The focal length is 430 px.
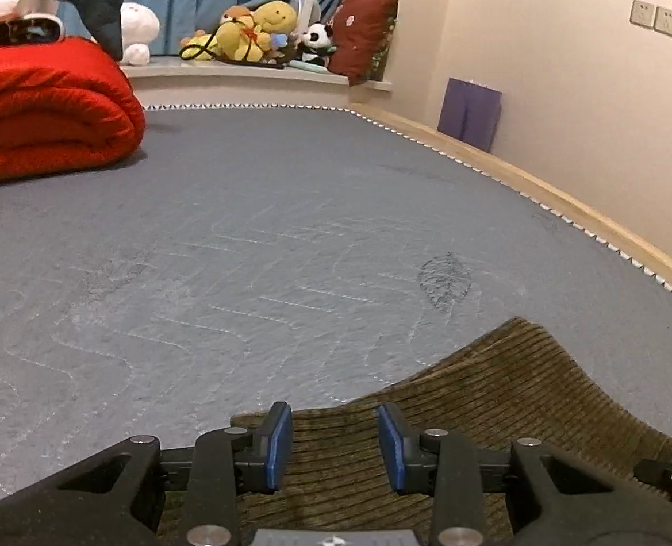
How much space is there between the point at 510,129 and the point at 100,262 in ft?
4.604

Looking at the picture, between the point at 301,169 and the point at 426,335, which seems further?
the point at 301,169

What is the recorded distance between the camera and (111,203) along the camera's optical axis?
604mm

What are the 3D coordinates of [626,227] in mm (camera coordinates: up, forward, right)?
(159, 1083, 881)

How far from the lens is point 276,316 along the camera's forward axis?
42.4 cm

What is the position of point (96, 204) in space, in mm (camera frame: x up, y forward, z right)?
(115, 593, -376)

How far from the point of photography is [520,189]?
100.3 cm

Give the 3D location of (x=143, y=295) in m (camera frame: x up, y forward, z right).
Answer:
(-0.021, 0.416, -0.201)

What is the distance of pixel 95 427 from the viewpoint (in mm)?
266

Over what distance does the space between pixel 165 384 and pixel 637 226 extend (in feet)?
4.260

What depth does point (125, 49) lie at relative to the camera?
110.6 centimetres

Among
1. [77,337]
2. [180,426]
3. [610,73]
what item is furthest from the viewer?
[610,73]

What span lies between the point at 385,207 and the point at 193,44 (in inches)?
49.11

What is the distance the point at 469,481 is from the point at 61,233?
23.49 inches

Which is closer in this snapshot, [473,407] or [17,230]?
[473,407]

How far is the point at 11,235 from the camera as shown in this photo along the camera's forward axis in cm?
47.6

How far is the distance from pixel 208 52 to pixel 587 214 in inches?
54.78

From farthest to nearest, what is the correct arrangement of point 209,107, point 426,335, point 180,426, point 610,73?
point 209,107, point 610,73, point 426,335, point 180,426

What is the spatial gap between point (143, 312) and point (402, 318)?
270 mm

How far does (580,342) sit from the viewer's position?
0.469m

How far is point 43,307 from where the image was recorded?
36.9 cm

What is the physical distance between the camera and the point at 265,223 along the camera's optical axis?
1.987ft

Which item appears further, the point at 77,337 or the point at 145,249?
the point at 145,249
